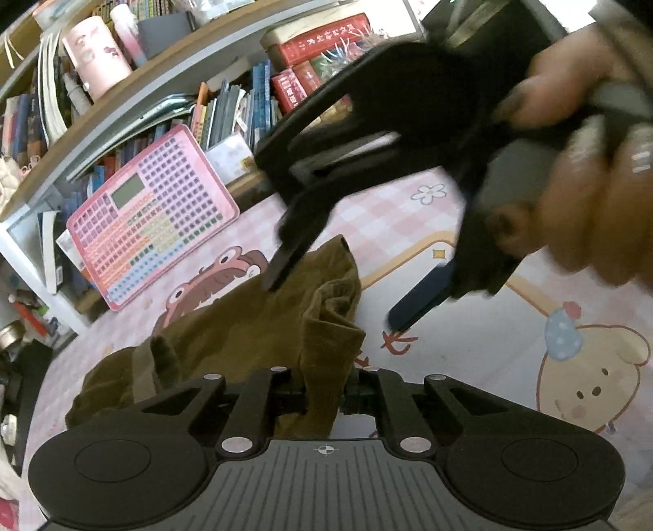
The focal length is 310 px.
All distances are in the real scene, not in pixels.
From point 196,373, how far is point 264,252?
0.178 m

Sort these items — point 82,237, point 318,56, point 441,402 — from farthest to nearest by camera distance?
point 318,56
point 82,237
point 441,402

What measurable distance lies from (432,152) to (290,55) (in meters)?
0.542

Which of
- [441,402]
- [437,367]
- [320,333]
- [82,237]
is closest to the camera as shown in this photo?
[441,402]

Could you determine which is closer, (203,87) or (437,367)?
(437,367)

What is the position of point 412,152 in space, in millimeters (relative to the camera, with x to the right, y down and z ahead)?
(31, -48, 102)

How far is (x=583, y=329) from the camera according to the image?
0.484ft

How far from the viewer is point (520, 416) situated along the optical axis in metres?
0.062

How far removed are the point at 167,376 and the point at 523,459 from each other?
28.0 centimetres

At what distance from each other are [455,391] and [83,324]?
2.340 feet

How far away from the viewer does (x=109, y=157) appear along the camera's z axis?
1.459 ft

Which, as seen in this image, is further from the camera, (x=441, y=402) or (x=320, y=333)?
(x=320, y=333)

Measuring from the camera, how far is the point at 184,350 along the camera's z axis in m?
0.273

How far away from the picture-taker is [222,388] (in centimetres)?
9.0

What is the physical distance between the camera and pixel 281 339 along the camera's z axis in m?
0.238

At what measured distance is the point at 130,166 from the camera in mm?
439

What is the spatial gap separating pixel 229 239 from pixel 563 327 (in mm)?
440

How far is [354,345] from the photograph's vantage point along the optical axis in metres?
0.129

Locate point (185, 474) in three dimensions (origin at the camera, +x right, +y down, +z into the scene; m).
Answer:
(-0.028, 0.038, 0.047)

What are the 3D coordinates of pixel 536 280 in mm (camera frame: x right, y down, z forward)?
(156, -2, 191)

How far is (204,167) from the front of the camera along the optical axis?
46.9 cm

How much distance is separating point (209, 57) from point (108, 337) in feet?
1.897

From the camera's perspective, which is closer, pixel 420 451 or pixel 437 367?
pixel 420 451
